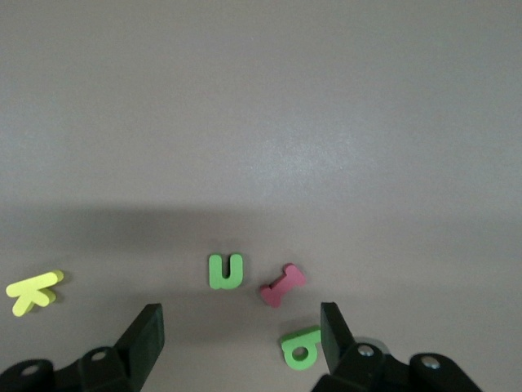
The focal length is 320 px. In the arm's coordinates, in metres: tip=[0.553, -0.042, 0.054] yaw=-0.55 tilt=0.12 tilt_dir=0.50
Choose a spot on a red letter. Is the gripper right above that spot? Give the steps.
Red letter: pixel (283, 285)
Spot straight below the gripper: (241, 282)
Error right in the image ≈ 0.029 m
Error up in the image ≈ -0.002 m
Image right, in the arm's axes = (cos(yaw), sin(yaw)) = (cos(-0.55), sin(-0.55)) = (0.853, -0.523)
Image up, in the arm's axes = (-sin(yaw), cos(yaw)) = (0.523, 0.853)
Move = error right × image right + error up × image up = 0.029 × (0.853, -0.523) + (-0.002) × (0.523, 0.853) = (0.024, -0.017) m
New position = tip + move = (0.553, -0.042) + (0.024, -0.017) = (0.577, -0.059) m
Distance to move = √(0.024² + (-0.017)²) = 0.029 m
Lined up (within 0.02 m)? 0.029 ≥ 0.02, so no
